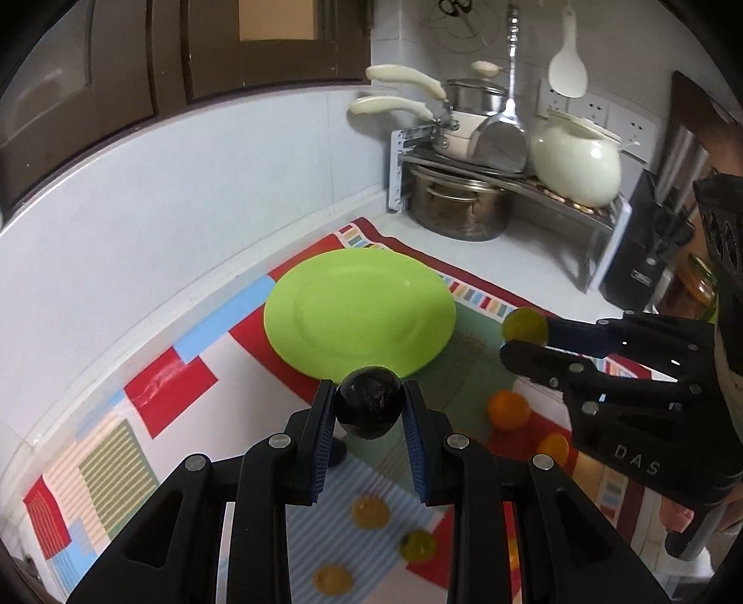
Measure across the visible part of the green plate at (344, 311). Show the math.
True size ~ 21.9 cm
Edge pixels: (264, 322), (454, 305)
Size in pixels = sqrt((454 - 264)**2 + (322 - 305)**2) = 191 px
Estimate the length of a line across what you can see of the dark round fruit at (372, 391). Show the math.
True size ~ 3.0 cm
Edge pixels: (355, 435), (382, 367)
Size in pixels = sqrt((382 - 355)**2 + (435 - 367)**2) = 73 px
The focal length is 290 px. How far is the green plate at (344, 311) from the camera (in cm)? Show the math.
Depth = focal length * true size / size in pixels = 290 * 21.9 / 191 = 33.3 cm
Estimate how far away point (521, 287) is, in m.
0.381
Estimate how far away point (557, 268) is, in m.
0.422
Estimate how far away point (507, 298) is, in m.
0.364
